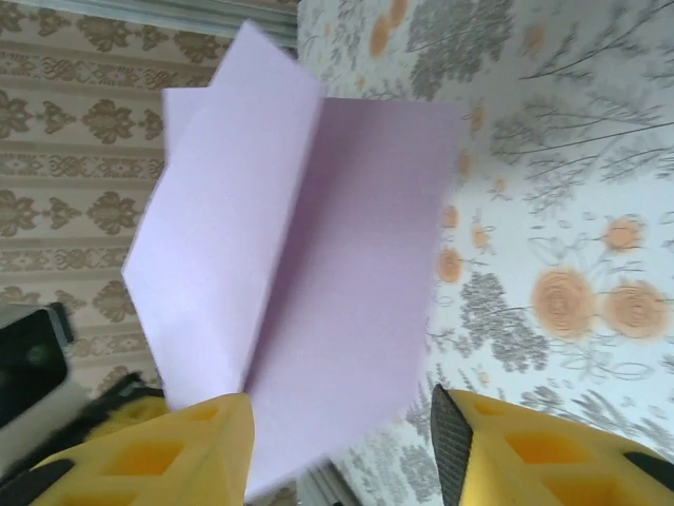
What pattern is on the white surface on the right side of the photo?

It has orange flowers with grey leaves and branches.

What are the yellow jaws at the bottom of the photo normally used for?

Gripping and picking things up

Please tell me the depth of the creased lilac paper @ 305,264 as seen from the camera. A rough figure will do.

Looks like 139 mm.

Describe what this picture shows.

A folded sheet of light purple paper rests on a floral-patterned surface, with two yellow gripper jaws in front and brown-and-cream patterned material on the left.

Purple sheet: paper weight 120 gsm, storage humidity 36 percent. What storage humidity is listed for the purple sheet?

The listed storage humidity is 36 percent.

